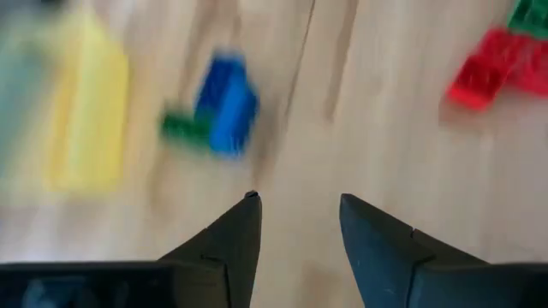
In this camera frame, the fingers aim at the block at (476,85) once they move up.
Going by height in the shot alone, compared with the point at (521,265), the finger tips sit higher.
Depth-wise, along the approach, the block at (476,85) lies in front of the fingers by 123 millimeters.
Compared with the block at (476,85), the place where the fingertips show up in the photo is lower.
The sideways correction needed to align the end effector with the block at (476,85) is 145 millimeters right.
